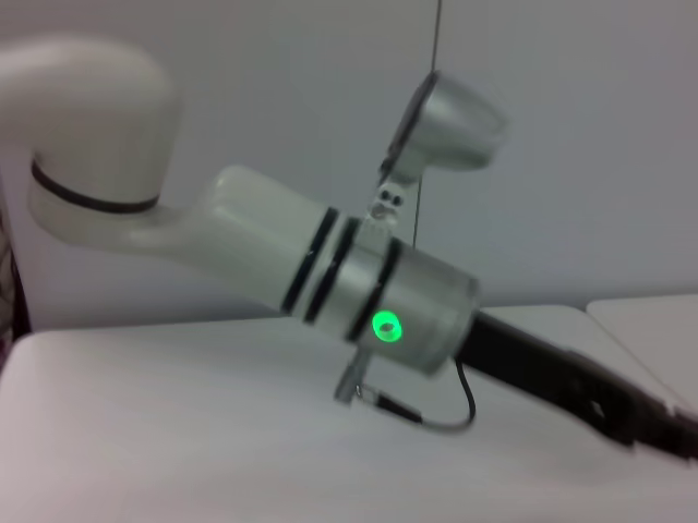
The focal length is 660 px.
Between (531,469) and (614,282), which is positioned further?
(614,282)

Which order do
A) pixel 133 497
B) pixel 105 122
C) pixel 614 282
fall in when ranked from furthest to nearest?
pixel 614 282 > pixel 133 497 > pixel 105 122

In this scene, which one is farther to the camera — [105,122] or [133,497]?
[133,497]

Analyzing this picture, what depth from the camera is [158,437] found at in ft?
1.667

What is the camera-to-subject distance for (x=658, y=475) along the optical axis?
1.654ft

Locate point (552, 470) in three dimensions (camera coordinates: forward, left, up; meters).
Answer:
(0.503, -0.149, -0.157)

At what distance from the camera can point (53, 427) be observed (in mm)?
511

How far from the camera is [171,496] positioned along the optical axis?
0.458 meters

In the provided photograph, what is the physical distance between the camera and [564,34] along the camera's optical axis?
1.999ft

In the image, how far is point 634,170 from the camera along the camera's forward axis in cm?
68.8

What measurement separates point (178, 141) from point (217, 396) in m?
0.232

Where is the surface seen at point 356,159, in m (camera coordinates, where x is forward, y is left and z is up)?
(0.641, 0.000, 0.100)

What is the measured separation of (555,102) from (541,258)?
17.4 centimetres

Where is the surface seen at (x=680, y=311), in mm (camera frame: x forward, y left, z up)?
(736, -358, -53)

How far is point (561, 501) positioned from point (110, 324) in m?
0.450

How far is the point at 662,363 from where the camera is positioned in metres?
0.642

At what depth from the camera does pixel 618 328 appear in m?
0.697

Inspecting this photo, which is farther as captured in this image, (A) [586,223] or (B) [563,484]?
(A) [586,223]

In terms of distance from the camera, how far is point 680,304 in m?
0.752

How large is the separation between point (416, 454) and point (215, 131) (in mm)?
333

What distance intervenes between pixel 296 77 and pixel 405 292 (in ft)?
1.047

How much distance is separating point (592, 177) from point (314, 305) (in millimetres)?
447

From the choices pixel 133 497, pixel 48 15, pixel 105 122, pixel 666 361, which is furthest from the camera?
pixel 666 361
